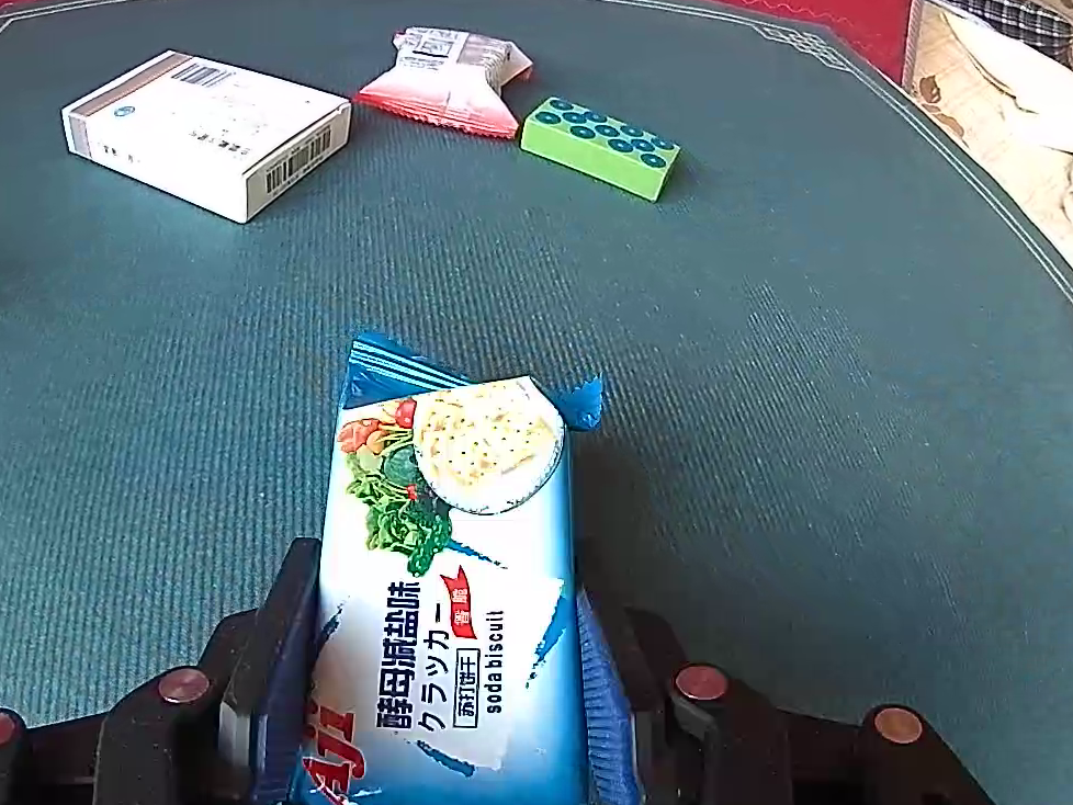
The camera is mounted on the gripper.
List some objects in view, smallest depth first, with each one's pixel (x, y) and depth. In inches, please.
white cardboard box: [225, 139], 8.4 in
green rectangular block: [634, 159], 9.6 in
red white snack packet: [448, 78], 10.1 in

